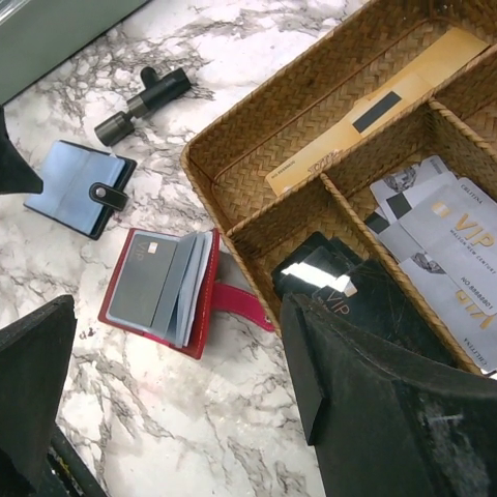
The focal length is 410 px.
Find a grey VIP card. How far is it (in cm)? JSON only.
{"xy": [147, 263], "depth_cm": 40.2}
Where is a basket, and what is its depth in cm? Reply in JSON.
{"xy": [228, 159], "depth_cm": 39.5}
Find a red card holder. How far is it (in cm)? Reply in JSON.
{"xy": [216, 295], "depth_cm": 34.4}
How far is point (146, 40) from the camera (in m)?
0.54
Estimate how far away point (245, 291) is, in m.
0.36
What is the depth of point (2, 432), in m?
0.09
